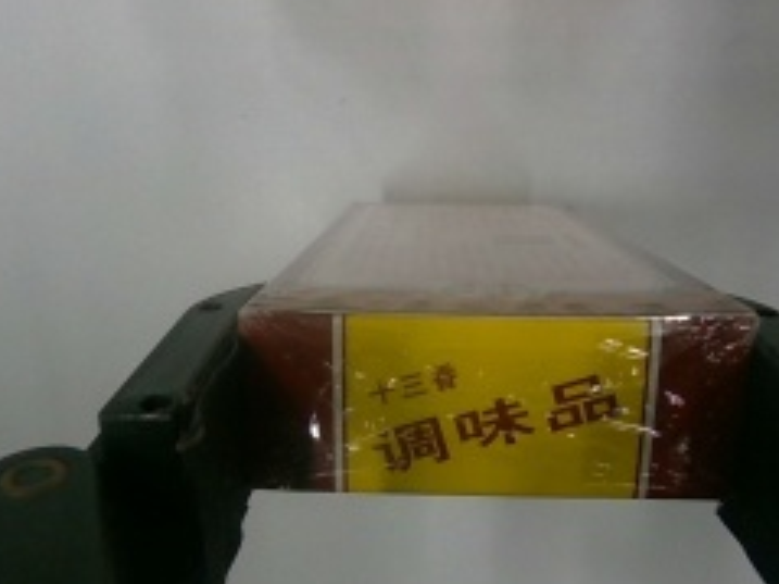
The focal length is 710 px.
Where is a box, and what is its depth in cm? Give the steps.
Pixel: (490, 357)
Opposite edges: (245, 344), (747, 355)
Span in pixels = √((747 - 245)² + (355 - 344)²) = 502 px
True span ≈ 5.3 cm
Depth = focal length · true span / span in pixels = 710 · 5.3 / 502 = 7.5 cm
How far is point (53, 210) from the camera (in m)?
0.224
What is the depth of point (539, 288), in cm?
8.5
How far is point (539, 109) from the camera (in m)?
0.204
